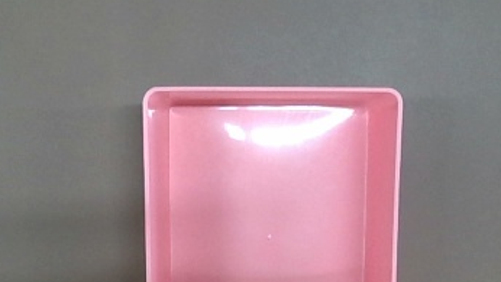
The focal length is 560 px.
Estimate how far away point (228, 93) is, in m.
0.537
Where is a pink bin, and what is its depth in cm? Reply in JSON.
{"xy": [271, 184], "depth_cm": 61.9}
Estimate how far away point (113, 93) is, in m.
0.609
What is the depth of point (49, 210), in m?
0.625
